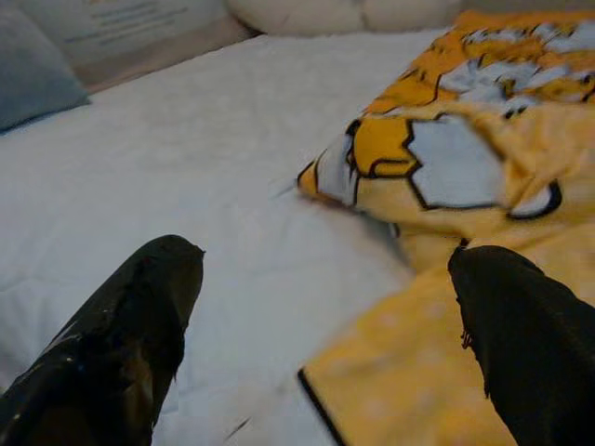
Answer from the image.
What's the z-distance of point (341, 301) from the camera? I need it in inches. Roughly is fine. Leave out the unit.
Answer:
11
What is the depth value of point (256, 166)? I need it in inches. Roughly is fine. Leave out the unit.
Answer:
20
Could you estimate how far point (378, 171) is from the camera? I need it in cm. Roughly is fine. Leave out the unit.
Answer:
31
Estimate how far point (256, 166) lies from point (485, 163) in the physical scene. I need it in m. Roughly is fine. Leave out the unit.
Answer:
0.29
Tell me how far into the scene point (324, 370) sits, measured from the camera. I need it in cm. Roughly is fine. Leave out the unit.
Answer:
23
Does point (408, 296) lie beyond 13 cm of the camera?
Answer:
yes
